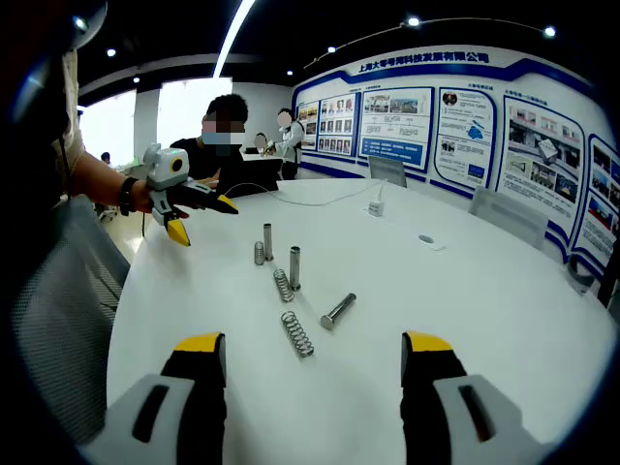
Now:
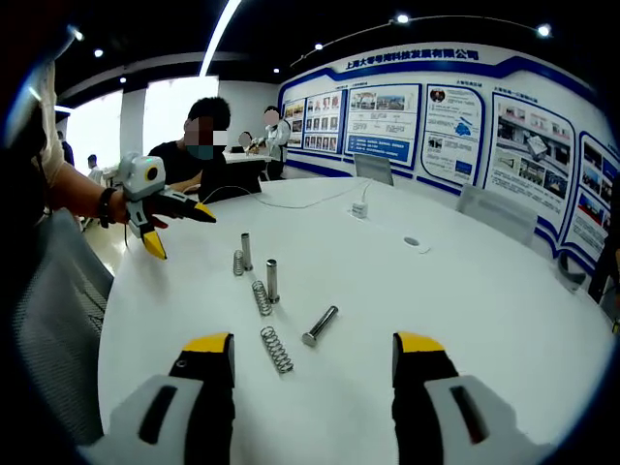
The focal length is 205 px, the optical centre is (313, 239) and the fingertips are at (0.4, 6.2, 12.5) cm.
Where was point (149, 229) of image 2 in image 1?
[173, 217]
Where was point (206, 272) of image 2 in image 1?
[227, 261]
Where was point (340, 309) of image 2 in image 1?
[357, 296]
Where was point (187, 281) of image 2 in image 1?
[208, 268]
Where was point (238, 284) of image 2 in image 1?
[259, 273]
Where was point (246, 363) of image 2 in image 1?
[266, 347]
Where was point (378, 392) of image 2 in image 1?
[387, 388]
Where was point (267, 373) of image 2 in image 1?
[287, 357]
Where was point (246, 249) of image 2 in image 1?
[268, 240]
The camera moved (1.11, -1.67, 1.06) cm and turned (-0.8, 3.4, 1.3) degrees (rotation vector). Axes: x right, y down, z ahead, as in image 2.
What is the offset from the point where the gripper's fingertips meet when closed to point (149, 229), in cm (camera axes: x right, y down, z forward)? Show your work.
Match in image 1: (173, 217)
Lens distortion: too large to triangulate
Depth by eye ≈ 21.5 cm
Right of the camera ≈ -22.7 cm
Down from the camera ≈ -1.4 cm
Offset = (right, down, depth) − fingertips = (-22.7, -1.4, 21.5) − (0.4, 6.2, 12.5) = (-23.1, -7.6, 9.0) cm
Between the fingers? no
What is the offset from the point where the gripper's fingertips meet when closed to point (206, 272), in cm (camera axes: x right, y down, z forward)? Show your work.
Match in image 1: (227, 261)
Lens distortion: too large to triangulate
Depth by eye ≈ 28.1 cm
Right of the camera ≈ -16.5 cm
Down from the camera ≈ 5.1 cm
Offset = (right, down, depth) − fingertips = (-16.5, 5.1, 28.1) − (0.4, 6.2, 12.5) = (-16.9, -1.1, 15.6) cm
Between the fingers? no
